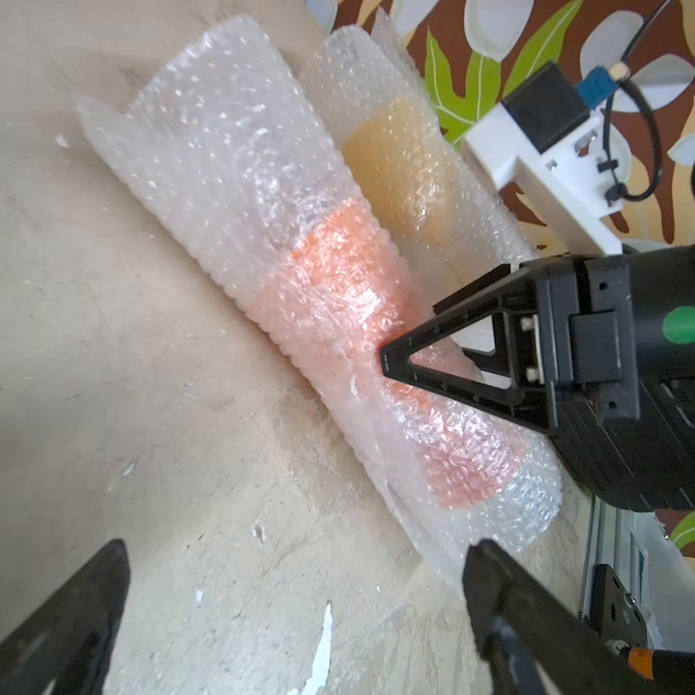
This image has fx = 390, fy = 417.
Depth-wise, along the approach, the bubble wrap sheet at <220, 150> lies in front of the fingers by 15 cm.
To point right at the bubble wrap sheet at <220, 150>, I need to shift 4 cm to the left and 8 cm up.
